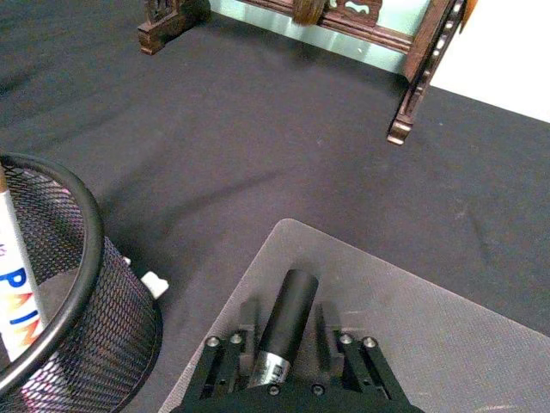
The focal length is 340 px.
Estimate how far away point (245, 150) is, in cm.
25.9
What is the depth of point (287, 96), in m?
0.300
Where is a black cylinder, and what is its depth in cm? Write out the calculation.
Pixel: (281, 337)
Opposite edges: (276, 354), (303, 271)
Apparent span = sqrt((303 - 276)^2 + (354 - 271)^2) = 87 px
Actual span: about 4.4 cm
Distance from the camera = focal length * actual span / apparent span = 340 * 4.4 / 87 = 17.2 cm
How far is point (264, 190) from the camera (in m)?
0.238
